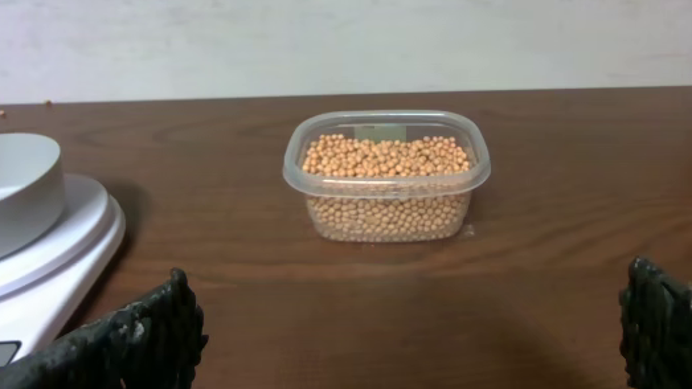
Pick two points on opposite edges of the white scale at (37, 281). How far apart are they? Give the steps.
Real span ≈ 5.5 cm
Edge pixels: (15, 251), (75, 307)
Span in the image = √((75 − 15)² + (307 − 251)²) = 82 px
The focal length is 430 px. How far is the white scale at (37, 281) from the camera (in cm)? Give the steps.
Depth = focal length × real span ÷ span in the image = 430 × 5.5 ÷ 82 = 28.8 cm
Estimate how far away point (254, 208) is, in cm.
39.4
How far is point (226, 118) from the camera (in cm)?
55.9
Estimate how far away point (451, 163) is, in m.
0.359
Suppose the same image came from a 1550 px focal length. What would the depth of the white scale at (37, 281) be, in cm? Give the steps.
Depth = focal length × real span ÷ span in the image = 1550 × 5.5 ÷ 82 = 104.0 cm
